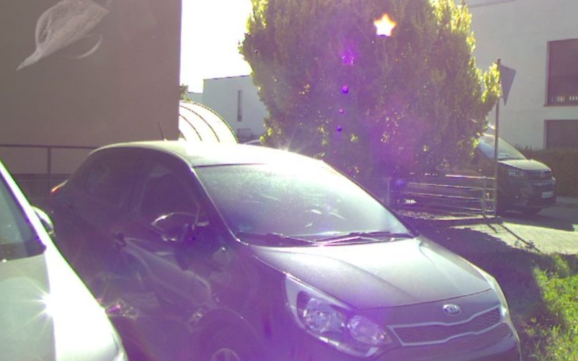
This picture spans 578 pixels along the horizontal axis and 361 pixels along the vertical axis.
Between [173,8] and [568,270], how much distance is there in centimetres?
796

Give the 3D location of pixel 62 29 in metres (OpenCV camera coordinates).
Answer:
(-3.69, -2.39, 11.91)

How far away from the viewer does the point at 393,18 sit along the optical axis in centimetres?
1143

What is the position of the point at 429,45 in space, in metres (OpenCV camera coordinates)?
(2.53, -2.32, 12.61)

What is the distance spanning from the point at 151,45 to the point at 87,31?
1078 mm

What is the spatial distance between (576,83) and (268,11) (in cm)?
1719

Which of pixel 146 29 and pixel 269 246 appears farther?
pixel 146 29

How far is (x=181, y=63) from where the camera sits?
1277 cm

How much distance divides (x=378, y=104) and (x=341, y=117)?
151 centimetres

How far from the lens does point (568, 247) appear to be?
388 inches

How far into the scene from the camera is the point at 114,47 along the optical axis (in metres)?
12.0

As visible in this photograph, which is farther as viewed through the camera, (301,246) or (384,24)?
(384,24)

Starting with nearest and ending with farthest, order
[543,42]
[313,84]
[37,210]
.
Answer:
[37,210], [313,84], [543,42]

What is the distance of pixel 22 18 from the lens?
1150 cm

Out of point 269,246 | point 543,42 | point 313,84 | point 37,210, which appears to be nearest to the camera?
point 37,210

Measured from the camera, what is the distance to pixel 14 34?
11356 mm

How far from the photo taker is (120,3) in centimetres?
1203

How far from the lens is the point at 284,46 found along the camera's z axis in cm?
1129

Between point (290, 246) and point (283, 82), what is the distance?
28.6 ft

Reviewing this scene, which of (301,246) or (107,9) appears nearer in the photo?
(301,246)

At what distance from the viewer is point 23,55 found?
11442mm

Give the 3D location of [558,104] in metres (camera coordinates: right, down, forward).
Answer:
(9.92, -2.68, 25.76)

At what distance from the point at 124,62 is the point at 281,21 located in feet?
9.37
